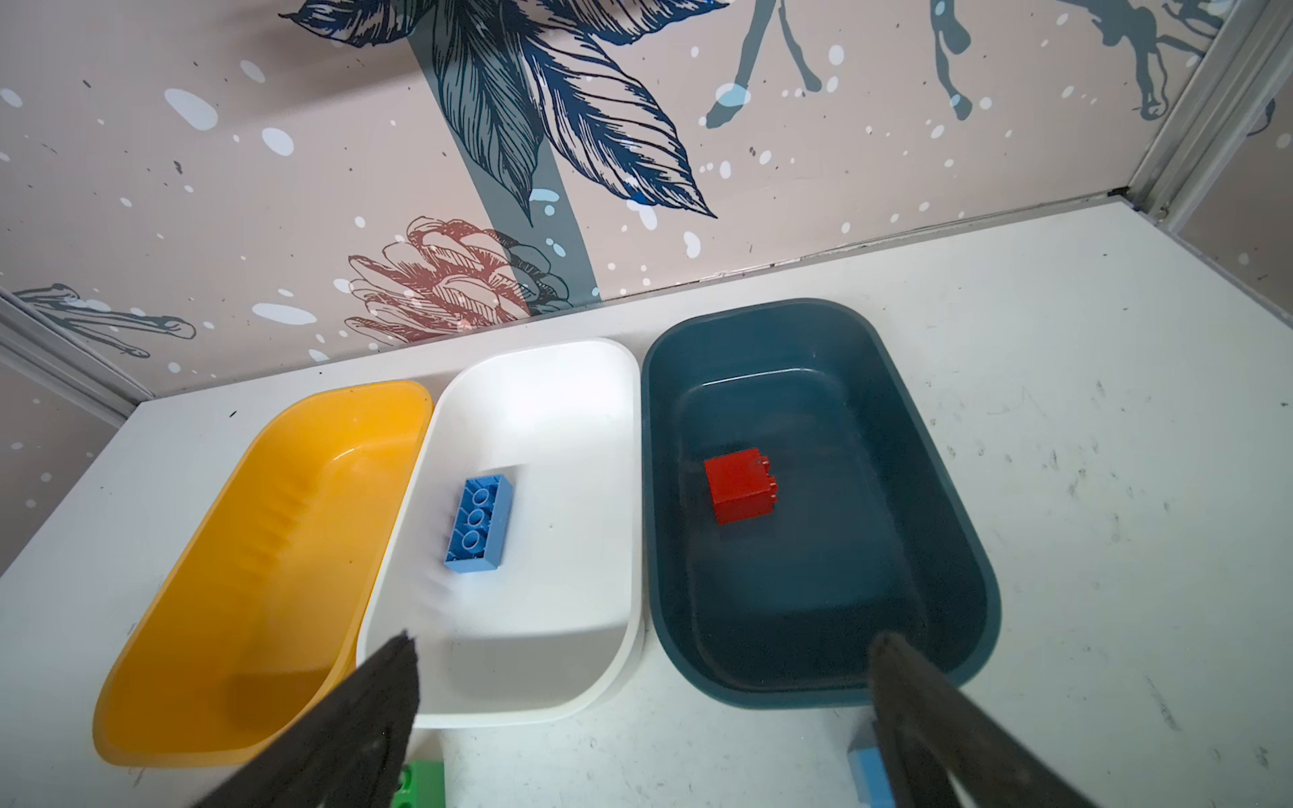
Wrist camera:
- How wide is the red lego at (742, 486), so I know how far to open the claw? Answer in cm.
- 4.2 centimeters, roughly.
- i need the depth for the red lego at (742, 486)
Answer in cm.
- Looks like 29.6 centimeters.
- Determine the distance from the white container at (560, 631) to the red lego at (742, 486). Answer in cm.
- Best guess: 14.7 centimeters.
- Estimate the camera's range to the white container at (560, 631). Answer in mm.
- Its depth is about 295 millimeters.
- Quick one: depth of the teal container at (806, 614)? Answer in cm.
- Close to 27.2 centimeters.
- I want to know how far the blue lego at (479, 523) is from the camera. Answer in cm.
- Close to 33.0 centimeters.
